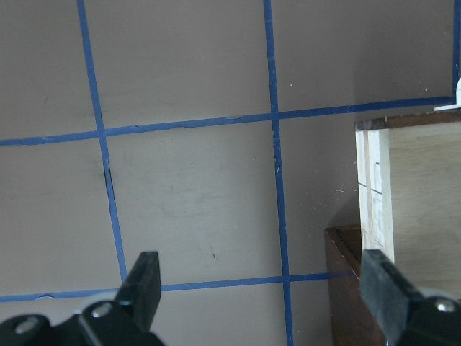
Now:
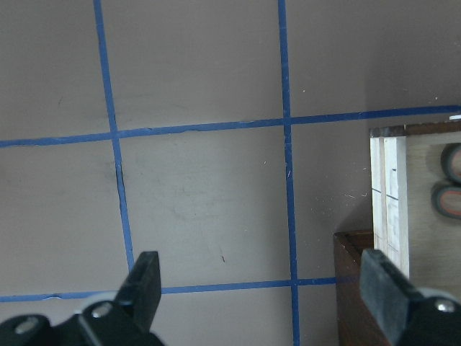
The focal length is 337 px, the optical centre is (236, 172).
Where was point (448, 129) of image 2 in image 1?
[431, 120]
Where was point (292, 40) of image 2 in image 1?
[278, 33]
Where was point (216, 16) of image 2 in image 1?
[200, 11]
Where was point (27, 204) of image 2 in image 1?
[17, 204]
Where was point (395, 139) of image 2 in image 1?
[377, 132]
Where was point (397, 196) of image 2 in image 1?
[380, 190]
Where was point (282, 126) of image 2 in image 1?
[269, 121]
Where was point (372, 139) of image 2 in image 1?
[357, 132]
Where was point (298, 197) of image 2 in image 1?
[288, 192]
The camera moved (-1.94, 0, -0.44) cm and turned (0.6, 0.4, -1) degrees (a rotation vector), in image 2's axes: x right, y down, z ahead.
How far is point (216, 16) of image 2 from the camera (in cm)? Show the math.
In image 1: (200, 11)
Lens distortion: small
Without the rotation = (200, 11) rotated by (-0.6, -0.4, 1) degrees = (201, 15)
Parallax in x = 201 - 216 = -15 px
Pixels from centre = 201 - 236 = -35 px
Depth = (focal length · move right - pixels from centre · move ahead) / parallax = (337 · (-1.94) - (-35) · (-0.44)) / (-15) = (-653.78 - 15.4) / (-15) = -669.18 / (-15) = 44.6 cm
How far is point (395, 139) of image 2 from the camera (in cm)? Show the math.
In image 1: (377, 132)
Lens distortion: small
Without the rotation = (377, 132) rotated by (-0.6, -0.4, 1) degrees = (375, 138)
Parallax in x = 375 - 395 = -20 px
Pixels from centre = 375 - 236 = 139 px
Depth = (focal length · move right - pixels from centre · move ahead) / parallax = (337 · (-1.94) - 139 · (-0.44)) / (-20) = (-653.78 - (-61.16)) / (-20) = -592.62 / (-20) = 29.6 cm
